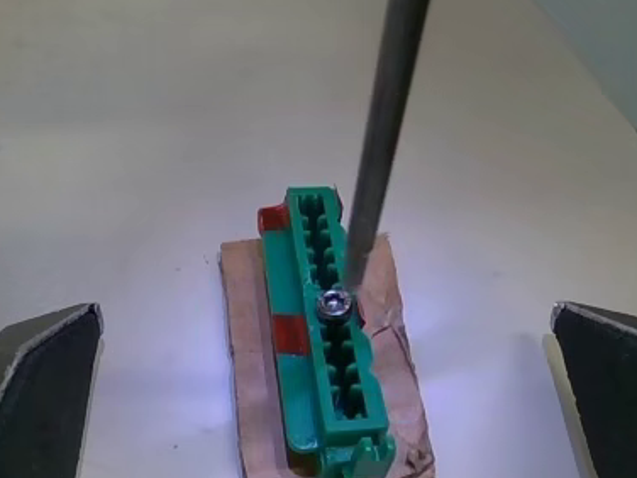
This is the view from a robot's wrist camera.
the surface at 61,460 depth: 82mm
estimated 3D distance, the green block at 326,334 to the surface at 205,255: 31mm
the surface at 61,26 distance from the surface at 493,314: 115mm
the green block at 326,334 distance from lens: 91mm
